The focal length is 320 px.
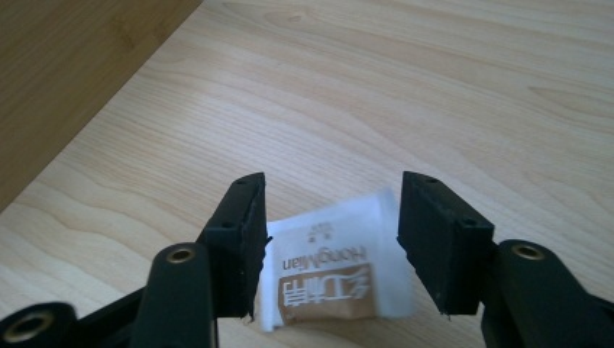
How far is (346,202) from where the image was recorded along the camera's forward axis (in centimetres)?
15.9

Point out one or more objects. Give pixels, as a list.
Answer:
- tea packet (329, 273)

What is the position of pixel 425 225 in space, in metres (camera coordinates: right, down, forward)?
(0.032, 0.014, 0.085)

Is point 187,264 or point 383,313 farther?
point 383,313

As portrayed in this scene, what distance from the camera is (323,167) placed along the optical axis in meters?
0.17

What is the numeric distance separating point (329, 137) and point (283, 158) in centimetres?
2.9

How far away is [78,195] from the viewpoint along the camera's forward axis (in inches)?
7.10

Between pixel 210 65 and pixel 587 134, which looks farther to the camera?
pixel 210 65

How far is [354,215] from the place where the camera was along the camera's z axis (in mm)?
151

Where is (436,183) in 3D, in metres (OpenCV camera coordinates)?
(0.038, 0.003, 0.092)

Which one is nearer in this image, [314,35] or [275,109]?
[275,109]

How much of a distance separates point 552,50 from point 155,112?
0.813 ft

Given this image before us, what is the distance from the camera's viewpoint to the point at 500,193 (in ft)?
0.50

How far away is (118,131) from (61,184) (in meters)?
0.04

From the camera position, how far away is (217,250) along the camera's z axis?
2.79 inches

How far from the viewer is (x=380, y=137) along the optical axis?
0.573 ft

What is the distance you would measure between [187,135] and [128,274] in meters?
0.08

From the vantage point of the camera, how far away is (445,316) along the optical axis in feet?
0.43
